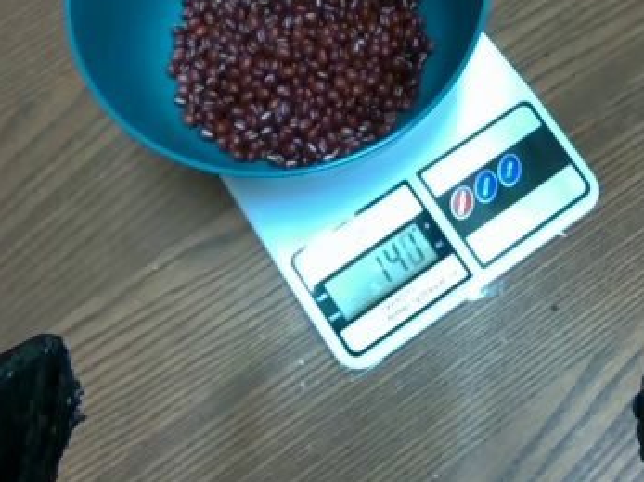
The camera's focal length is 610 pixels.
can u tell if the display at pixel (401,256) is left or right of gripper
right
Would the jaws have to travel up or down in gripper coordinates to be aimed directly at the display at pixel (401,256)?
down
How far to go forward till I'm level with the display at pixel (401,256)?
6.6 in
